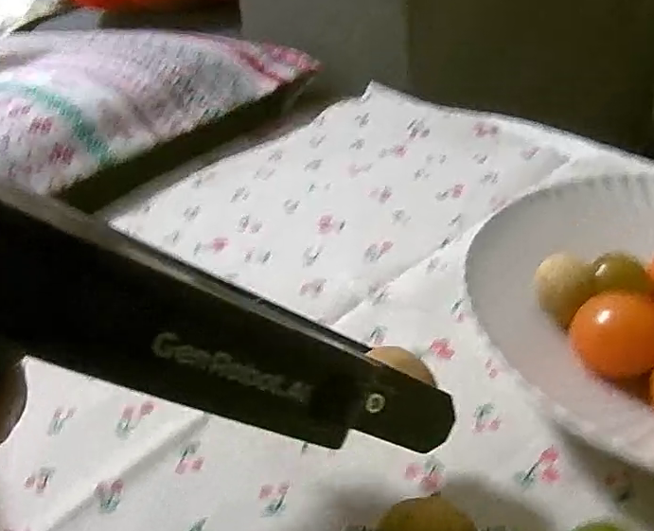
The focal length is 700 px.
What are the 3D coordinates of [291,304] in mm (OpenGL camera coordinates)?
(-16, -18, -330)

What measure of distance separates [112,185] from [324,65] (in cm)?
21.9

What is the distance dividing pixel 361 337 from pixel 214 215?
0.153 meters

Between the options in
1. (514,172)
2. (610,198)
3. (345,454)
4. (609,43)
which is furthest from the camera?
(609,43)

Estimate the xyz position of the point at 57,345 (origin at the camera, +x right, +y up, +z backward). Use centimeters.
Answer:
(-4.3, -1.1, -10.5)

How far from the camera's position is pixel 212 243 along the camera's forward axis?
38.9 centimetres

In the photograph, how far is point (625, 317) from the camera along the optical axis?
0.228 m

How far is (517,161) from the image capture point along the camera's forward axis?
17.61 inches

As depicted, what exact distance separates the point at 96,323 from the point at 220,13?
65.0 cm

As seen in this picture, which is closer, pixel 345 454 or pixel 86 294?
pixel 86 294

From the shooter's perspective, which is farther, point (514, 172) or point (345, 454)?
point (514, 172)

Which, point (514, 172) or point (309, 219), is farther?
point (514, 172)

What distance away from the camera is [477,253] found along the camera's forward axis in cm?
27.5

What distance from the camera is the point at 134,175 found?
0.459 metres

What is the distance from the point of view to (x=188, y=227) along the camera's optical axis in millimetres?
408

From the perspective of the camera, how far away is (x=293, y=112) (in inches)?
21.72

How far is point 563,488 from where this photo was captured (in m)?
0.221

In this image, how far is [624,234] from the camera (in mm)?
312

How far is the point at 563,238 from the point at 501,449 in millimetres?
110

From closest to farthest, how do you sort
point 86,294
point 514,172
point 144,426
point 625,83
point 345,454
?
point 86,294
point 345,454
point 144,426
point 514,172
point 625,83

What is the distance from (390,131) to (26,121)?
9.85 inches

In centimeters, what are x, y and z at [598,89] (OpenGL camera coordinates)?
(34.5, 24.1, -85.7)

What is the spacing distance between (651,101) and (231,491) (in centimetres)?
115.3
